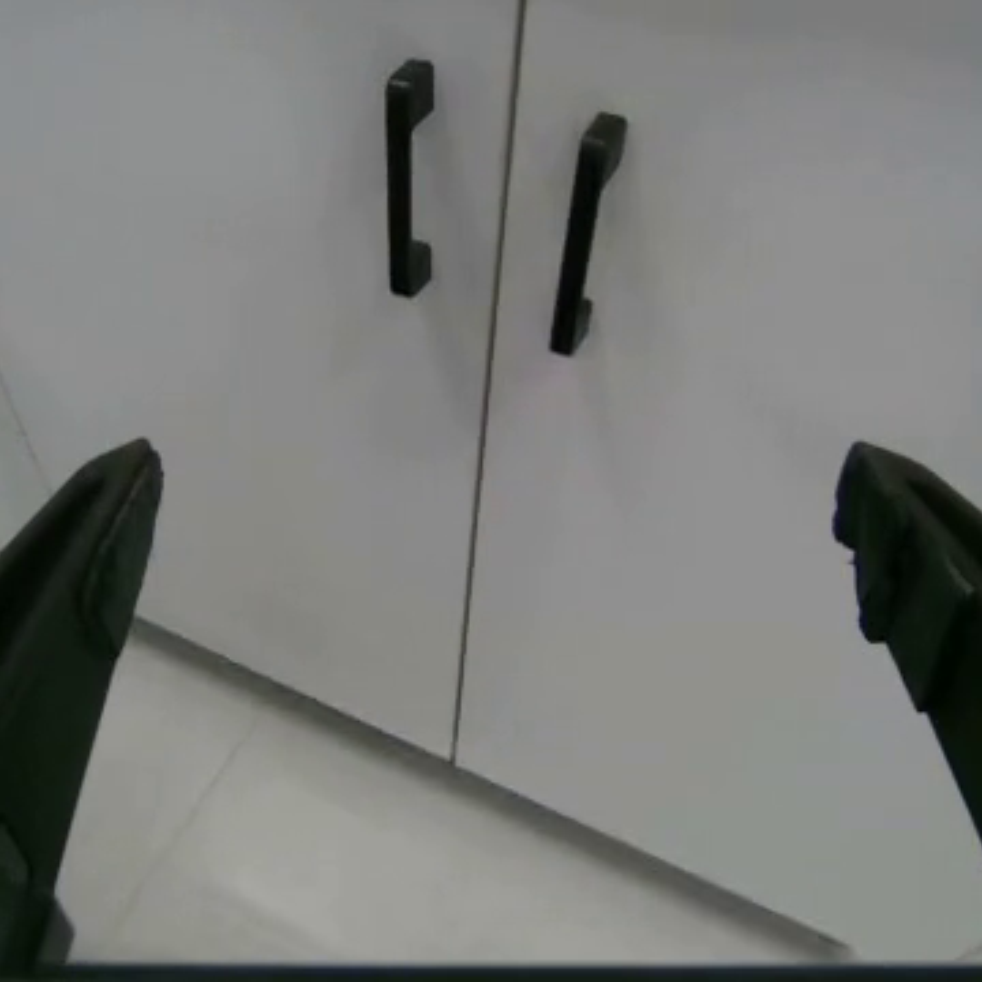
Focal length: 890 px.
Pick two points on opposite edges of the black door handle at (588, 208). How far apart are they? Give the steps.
True span ≈ 9.6 cm
Endpoints: (561, 352), (607, 116)
Span in the image = √((607 - 561)² + (352 - 116)²) = 240 px
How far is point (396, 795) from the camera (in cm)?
84.1
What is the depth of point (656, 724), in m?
0.567
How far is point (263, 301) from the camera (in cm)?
47.7
